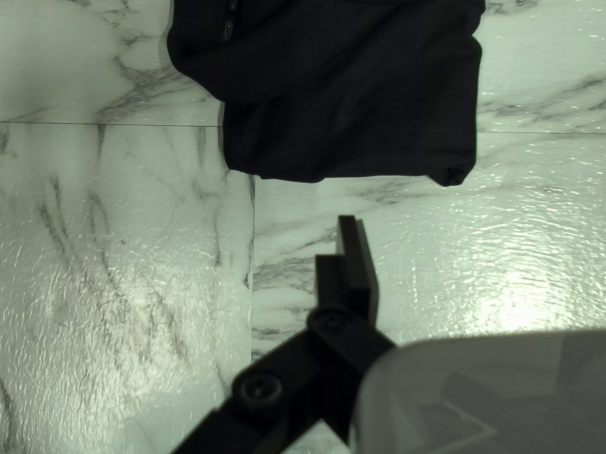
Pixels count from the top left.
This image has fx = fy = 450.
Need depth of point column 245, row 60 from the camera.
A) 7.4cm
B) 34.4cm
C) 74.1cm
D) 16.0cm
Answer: B
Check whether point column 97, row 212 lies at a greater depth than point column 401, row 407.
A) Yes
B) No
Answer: A
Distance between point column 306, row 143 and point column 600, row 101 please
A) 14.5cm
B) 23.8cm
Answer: B
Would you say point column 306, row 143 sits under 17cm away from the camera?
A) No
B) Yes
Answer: A
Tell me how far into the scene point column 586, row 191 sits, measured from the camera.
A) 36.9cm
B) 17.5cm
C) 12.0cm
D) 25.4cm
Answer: A
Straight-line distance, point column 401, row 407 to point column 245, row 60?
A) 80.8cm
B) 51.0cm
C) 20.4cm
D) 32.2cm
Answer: D
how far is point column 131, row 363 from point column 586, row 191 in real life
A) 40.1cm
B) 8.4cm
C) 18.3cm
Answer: A
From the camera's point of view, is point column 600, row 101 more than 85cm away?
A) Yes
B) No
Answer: B
